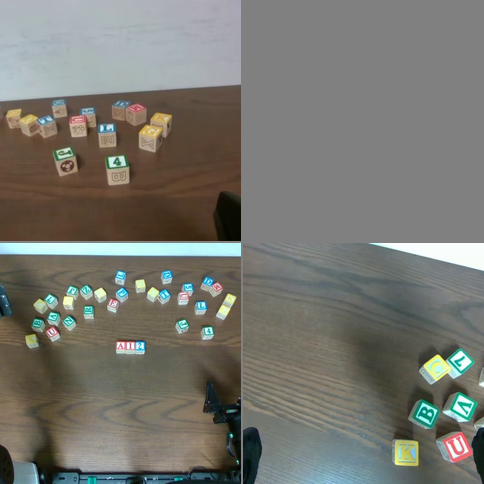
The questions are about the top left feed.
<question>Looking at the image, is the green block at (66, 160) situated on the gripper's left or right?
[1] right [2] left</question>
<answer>2</answer>
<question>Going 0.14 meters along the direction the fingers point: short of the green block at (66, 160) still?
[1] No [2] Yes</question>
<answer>2</answer>
